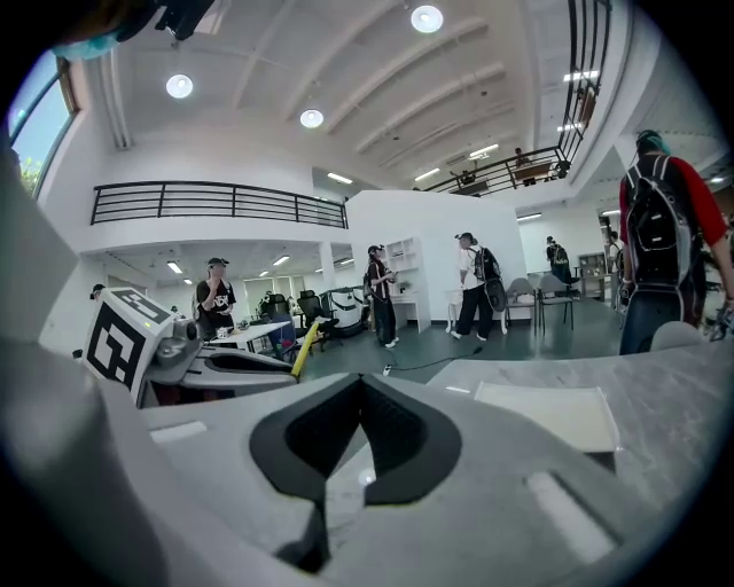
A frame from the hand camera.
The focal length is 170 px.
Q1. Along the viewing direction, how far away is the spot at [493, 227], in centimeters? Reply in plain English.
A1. The distance between the lens and the spot at [493, 227] is 250.4 centimeters.

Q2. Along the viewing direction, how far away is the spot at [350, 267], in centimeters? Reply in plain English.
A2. The distance between the lens and the spot at [350, 267] is 741.2 centimeters.

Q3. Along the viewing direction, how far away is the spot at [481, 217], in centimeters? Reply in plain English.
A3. The distance between the lens and the spot at [481, 217] is 261.7 centimeters.

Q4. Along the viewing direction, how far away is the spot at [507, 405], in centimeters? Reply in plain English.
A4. The distance between the lens and the spot at [507, 405] is 21.8 centimeters.

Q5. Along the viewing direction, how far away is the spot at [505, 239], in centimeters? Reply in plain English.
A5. The distance between the lens and the spot at [505, 239] is 240.7 centimeters.

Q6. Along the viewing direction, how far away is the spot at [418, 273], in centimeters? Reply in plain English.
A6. The distance between the lens and the spot at [418, 273] is 352.9 centimeters.

